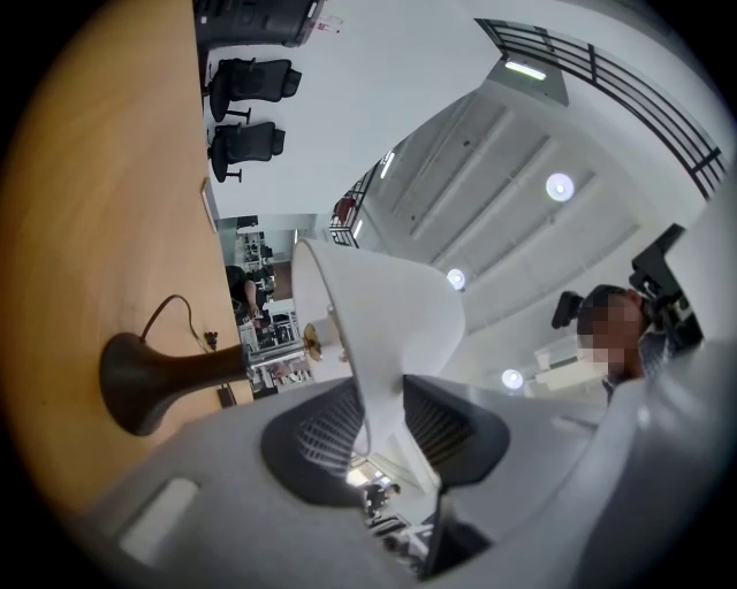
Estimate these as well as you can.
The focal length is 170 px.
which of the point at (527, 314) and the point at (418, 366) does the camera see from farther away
Farther: the point at (527, 314)
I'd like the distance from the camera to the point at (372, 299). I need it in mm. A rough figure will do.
Roughly 111 millimeters from the viewpoint.
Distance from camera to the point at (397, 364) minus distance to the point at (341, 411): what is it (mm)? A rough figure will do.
Just about 29 millimeters.
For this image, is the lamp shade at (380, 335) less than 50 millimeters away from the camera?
no
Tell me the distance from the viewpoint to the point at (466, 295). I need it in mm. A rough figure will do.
Approximately 4129 millimeters.
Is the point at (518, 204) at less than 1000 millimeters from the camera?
no
